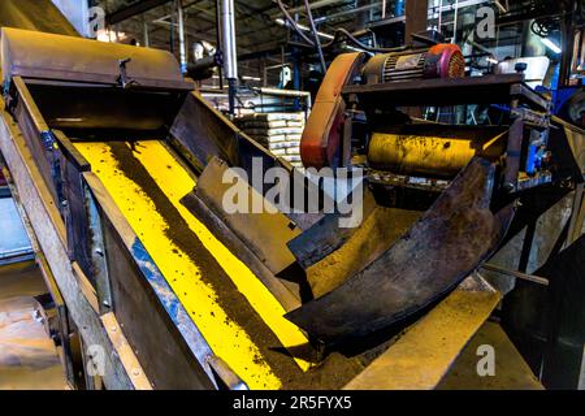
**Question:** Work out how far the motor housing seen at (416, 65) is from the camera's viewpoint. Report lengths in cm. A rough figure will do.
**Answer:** 171 cm

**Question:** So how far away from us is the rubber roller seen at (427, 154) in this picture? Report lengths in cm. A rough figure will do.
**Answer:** 166 cm

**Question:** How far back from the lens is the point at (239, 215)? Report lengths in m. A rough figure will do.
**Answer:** 2.19 m

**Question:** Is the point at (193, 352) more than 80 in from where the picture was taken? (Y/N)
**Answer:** N

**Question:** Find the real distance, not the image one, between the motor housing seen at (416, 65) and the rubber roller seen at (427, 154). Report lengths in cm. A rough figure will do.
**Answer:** 36 cm

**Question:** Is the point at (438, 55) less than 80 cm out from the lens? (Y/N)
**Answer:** N

